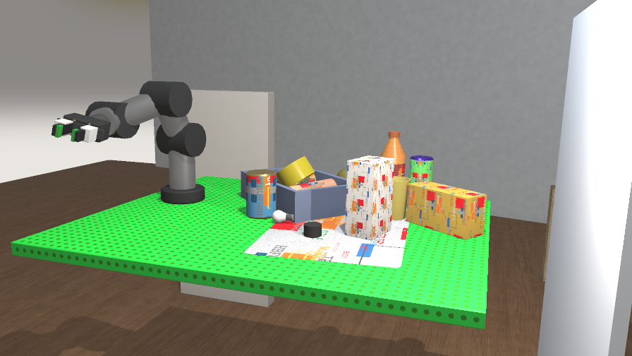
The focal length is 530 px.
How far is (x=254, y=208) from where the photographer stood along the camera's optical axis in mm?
1273

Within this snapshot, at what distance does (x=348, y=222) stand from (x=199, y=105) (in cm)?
168.7

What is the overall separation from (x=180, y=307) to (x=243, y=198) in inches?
57.10

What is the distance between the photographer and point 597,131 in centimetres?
94.4

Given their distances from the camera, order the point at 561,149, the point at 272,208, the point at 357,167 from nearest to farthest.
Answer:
the point at 357,167, the point at 272,208, the point at 561,149

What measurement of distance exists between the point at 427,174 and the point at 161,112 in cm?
72.7

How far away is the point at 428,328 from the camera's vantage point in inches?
99.92

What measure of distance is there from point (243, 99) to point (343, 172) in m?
1.117

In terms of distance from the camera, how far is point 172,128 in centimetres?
137.3

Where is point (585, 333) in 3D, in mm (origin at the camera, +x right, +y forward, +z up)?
(462, 912, -266)

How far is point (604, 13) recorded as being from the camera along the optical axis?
0.967 m

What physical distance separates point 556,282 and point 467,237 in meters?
0.319

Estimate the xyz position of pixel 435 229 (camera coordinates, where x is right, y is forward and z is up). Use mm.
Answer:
(272, 1209, -118)

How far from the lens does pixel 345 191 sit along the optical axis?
131.6 centimetres

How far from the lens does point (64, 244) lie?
3.509ft

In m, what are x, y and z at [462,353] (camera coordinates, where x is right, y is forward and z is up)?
(0.637, 2.311, -0.763)

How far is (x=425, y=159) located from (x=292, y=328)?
1360 mm

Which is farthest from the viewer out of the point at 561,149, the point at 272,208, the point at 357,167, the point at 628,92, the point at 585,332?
the point at 561,149

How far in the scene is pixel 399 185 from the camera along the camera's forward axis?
1.266m

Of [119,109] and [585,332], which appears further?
[119,109]

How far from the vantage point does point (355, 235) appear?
3.771 ft

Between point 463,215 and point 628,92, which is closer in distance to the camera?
point 628,92
